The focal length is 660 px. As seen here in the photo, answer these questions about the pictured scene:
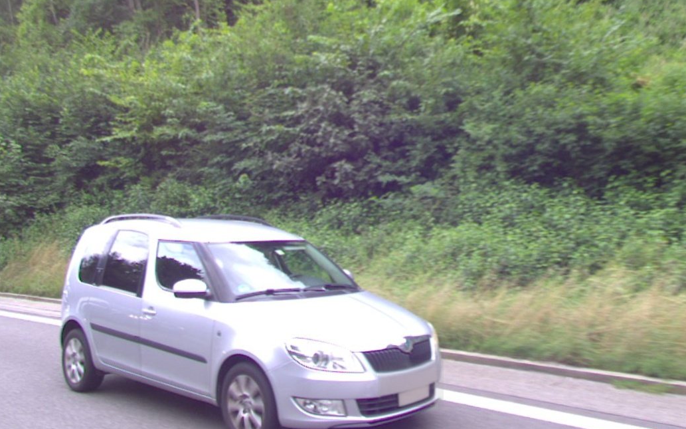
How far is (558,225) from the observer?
1009 cm

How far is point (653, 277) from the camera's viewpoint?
8346 millimetres

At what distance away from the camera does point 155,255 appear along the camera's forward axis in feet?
24.7

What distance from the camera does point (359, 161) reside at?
14600 mm

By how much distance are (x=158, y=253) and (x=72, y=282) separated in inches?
43.2

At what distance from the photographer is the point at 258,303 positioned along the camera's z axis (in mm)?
6081

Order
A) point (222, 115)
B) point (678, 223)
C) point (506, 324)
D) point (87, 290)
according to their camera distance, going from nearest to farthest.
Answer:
point (87, 290)
point (506, 324)
point (678, 223)
point (222, 115)

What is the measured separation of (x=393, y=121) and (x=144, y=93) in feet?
29.2

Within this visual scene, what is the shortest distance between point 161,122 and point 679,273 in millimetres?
14947

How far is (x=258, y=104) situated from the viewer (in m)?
15.2

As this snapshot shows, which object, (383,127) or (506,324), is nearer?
(506,324)

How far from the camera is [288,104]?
1574cm

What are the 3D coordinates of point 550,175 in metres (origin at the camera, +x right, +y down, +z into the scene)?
(3.66, -0.66, 11.44)

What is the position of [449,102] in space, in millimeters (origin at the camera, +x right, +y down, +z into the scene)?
(2249, -2282, 13778)

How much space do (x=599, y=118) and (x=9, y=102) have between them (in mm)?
18137

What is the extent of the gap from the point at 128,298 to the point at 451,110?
947 centimetres

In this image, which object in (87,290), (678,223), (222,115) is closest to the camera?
(87,290)

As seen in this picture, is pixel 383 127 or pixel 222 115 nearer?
pixel 383 127

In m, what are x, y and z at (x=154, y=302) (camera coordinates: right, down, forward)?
(-1.63, 0.74, 5.84)

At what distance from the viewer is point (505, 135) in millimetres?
11735

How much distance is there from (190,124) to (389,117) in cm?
678

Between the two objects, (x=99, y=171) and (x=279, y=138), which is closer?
(x=279, y=138)

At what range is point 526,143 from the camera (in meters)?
11.2
